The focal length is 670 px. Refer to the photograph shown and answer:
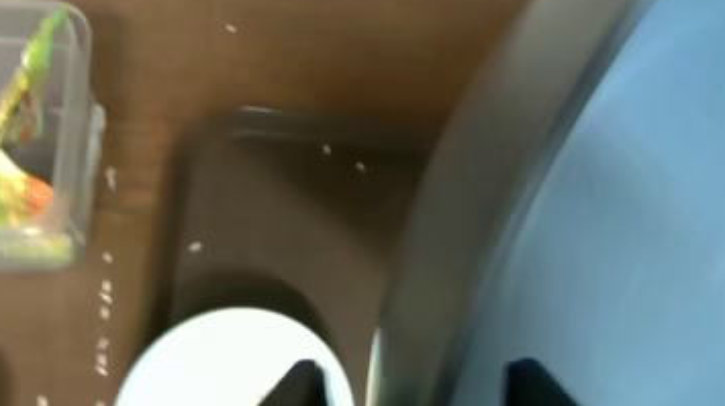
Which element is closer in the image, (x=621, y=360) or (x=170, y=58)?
(x=621, y=360)

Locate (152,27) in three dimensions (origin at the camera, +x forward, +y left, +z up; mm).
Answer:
(476, 148, 125)

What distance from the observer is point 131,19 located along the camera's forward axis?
0.475m

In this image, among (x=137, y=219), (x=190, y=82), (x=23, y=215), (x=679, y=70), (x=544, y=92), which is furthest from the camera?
(x=190, y=82)

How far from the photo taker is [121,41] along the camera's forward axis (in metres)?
0.469

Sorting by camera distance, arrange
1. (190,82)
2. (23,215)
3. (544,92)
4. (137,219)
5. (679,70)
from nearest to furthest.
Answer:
1. (544,92)
2. (679,70)
3. (23,215)
4. (137,219)
5. (190,82)

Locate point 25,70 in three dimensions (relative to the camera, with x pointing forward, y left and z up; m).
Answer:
(0.343, 0.169, 0.067)

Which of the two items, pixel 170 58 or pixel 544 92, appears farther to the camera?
pixel 170 58

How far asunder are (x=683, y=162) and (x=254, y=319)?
11.05 inches

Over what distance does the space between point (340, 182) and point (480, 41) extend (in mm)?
169

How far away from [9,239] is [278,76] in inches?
7.99

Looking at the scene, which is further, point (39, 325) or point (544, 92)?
point (39, 325)

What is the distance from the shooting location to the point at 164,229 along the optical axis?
0.428 metres

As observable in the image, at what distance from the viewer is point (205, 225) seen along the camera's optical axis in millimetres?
433

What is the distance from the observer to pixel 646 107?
127 millimetres

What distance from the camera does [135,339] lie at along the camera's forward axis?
40.5cm

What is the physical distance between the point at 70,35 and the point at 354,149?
0.191m

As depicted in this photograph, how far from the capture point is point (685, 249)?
143 mm

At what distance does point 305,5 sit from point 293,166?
0.442ft

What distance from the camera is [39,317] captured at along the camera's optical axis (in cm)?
40.2

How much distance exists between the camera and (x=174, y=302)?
0.414 metres

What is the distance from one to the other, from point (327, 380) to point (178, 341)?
0.082 m

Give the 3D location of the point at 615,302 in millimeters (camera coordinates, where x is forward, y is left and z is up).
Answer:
(139, -54, -21)
